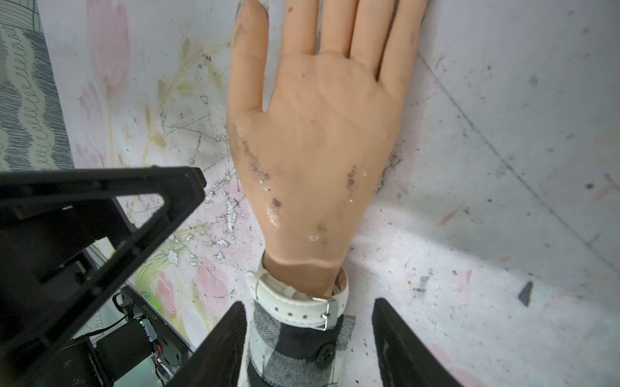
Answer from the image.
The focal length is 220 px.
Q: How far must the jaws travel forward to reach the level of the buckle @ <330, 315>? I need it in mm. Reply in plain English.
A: The gripper's remaining advance to be level with the buckle @ <330, 315> is 12 millimetres.
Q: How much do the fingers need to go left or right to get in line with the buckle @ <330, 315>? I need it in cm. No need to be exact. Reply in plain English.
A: The left/right gap between the gripper fingers and the buckle @ <330, 315> measures 1 centimetre to the right.
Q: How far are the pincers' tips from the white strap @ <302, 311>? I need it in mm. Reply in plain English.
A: The Euclidean distance from the gripper fingertips to the white strap @ <302, 311> is 16 millimetres.
